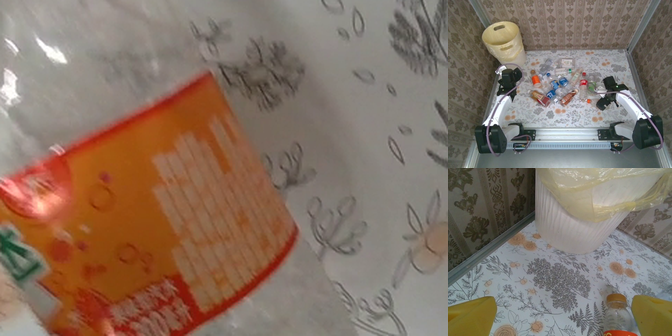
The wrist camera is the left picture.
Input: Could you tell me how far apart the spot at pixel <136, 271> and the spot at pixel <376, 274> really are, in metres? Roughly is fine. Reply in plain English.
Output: Taking depth into account, the spot at pixel <136, 271> and the spot at pixel <376, 274> are 0.09 metres apart.
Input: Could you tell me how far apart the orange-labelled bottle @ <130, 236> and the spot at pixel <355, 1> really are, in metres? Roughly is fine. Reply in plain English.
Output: Taking depth into account, the orange-labelled bottle @ <130, 236> and the spot at pixel <355, 1> are 0.09 metres apart.
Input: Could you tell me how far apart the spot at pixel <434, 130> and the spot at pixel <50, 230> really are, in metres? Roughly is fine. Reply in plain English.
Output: Taking depth into account, the spot at pixel <434, 130> and the spot at pixel <50, 230> are 0.11 metres apart.
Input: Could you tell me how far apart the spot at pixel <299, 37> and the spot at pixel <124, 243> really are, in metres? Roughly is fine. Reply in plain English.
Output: Taking depth into account, the spot at pixel <299, 37> and the spot at pixel <124, 243> are 0.07 metres apart.
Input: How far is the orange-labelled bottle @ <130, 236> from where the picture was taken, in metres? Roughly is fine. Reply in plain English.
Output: Relative to the camera, the orange-labelled bottle @ <130, 236> sits at a depth of 0.10 metres.
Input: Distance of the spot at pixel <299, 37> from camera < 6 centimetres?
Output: no
